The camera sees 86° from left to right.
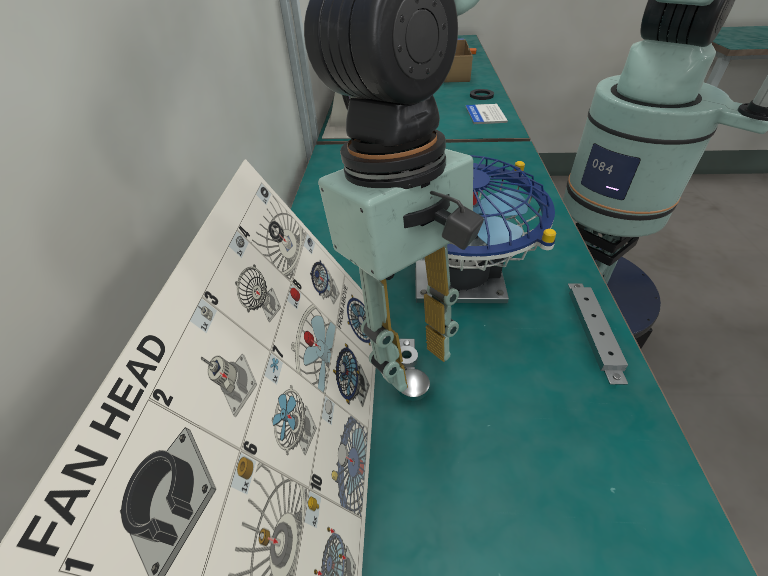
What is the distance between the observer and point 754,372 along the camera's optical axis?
145.7 cm

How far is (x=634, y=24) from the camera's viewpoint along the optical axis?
1.983 meters

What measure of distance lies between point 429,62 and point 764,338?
1.949m

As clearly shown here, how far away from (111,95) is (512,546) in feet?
1.938

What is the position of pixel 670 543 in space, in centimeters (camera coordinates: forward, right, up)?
(41.4, 29.0, -25.9)

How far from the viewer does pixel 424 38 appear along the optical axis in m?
0.273

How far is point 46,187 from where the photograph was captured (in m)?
0.315

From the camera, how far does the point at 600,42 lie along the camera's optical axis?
2040 millimetres

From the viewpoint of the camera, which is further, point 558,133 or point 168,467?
point 558,133

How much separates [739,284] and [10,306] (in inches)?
92.60

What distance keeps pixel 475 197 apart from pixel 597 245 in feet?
2.717

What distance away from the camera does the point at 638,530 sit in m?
0.423

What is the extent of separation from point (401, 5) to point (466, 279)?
457 mm

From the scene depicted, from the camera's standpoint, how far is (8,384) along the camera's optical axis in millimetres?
286

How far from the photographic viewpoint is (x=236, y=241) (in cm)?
42.2

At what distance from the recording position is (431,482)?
1.528ft

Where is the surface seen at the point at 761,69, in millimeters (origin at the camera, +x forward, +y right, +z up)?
(2090, 1932, 1118)

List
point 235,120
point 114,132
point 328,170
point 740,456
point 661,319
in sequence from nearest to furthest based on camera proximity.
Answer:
point 114,132
point 235,120
point 328,170
point 740,456
point 661,319

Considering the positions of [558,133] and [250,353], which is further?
[558,133]

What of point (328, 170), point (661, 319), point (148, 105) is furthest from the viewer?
point (661, 319)

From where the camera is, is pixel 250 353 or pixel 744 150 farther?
pixel 744 150

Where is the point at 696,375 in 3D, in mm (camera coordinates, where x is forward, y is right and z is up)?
(1456, 1114, -312)

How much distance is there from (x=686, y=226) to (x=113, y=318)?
252.3cm
